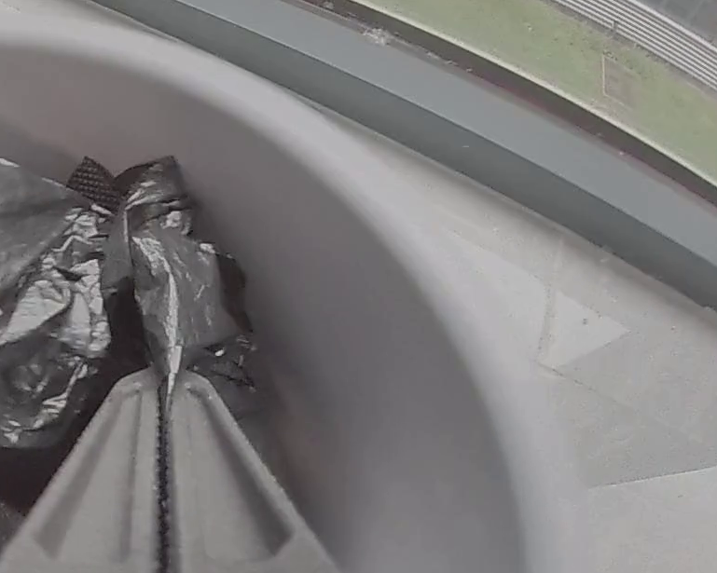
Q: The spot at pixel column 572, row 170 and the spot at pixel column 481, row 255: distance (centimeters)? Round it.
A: 10 cm.
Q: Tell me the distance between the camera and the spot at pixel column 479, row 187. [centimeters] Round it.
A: 43 cm.
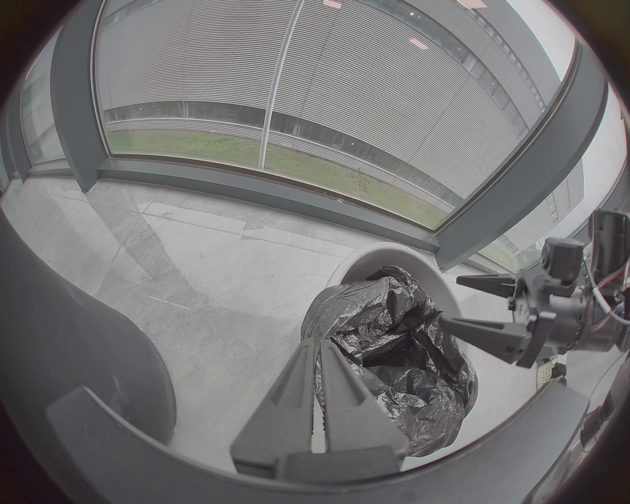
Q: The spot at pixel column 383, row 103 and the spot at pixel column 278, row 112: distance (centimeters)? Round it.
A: 26 cm.
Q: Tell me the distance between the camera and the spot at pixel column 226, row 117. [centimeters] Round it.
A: 35 cm.
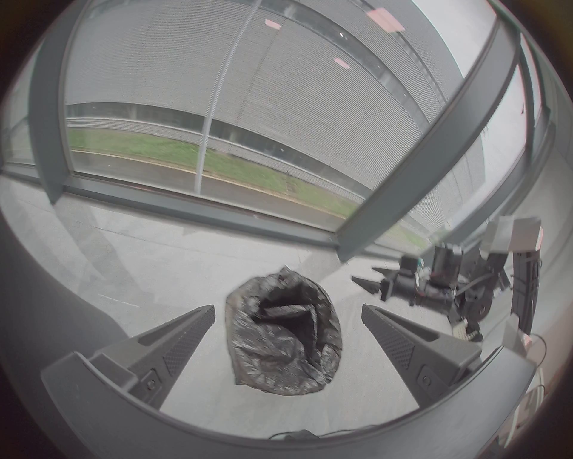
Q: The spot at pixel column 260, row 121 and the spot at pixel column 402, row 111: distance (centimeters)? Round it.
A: 52 cm.
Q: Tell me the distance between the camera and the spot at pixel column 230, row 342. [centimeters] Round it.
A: 21 cm.
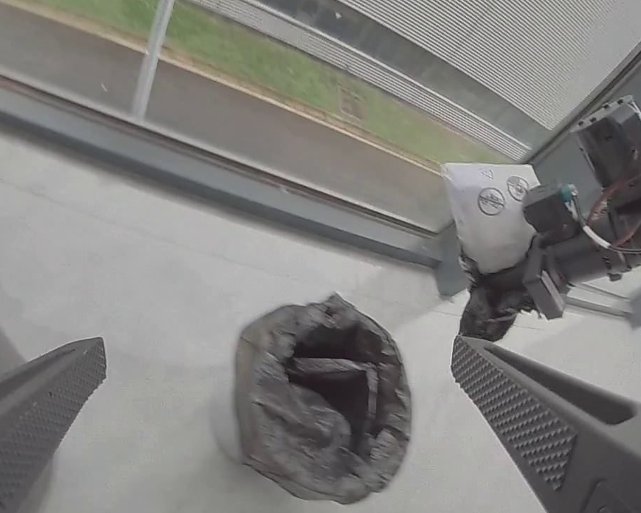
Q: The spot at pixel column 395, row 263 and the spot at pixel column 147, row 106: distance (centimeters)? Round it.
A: 70 cm.
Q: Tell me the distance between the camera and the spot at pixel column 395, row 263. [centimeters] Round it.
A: 97 cm.
